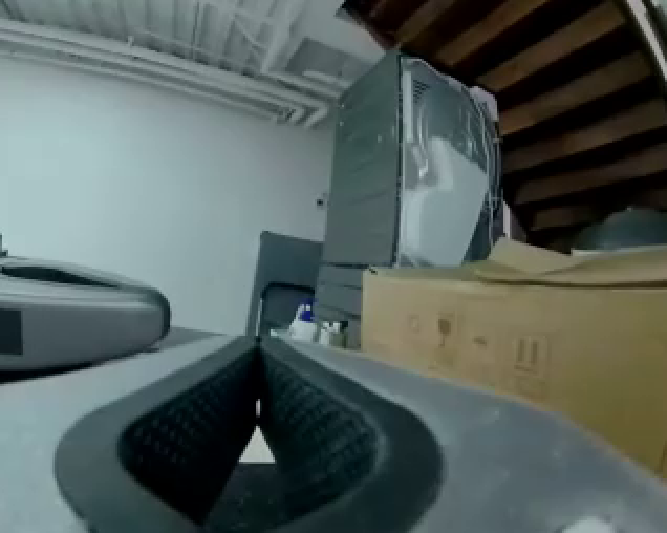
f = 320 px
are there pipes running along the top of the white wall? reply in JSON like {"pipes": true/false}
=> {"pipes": true}
closest to cam between the spot at (x=535, y=351) and the surface at (x=368, y=89)?
=> the spot at (x=535, y=351)
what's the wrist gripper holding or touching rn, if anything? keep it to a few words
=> nothing, jaws look empty
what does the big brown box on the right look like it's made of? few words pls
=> cardboard
